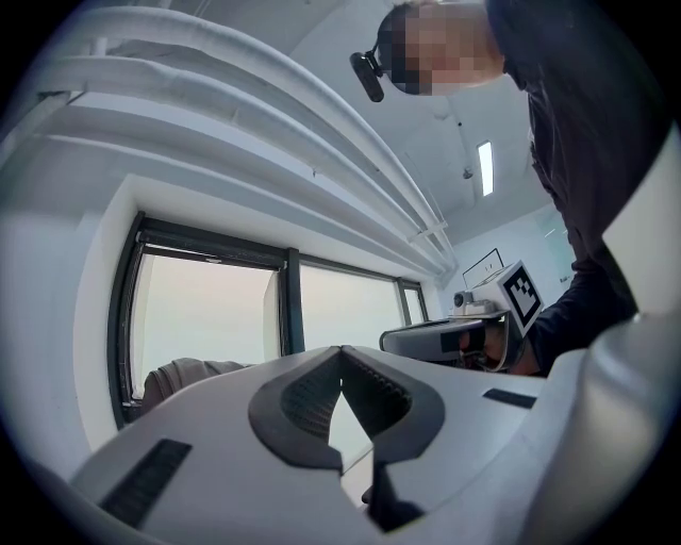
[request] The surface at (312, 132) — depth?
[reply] 0.58 meters.
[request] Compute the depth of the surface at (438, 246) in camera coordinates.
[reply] 2.04 meters.
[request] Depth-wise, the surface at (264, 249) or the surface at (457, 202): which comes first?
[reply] The surface at (264, 249).
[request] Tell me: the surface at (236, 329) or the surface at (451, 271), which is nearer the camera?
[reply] The surface at (236, 329).
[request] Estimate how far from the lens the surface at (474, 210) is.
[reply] 2.76 meters.
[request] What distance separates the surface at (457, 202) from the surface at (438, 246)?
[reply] 1.71 meters.
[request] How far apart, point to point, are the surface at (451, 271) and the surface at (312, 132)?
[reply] 3.58 meters.
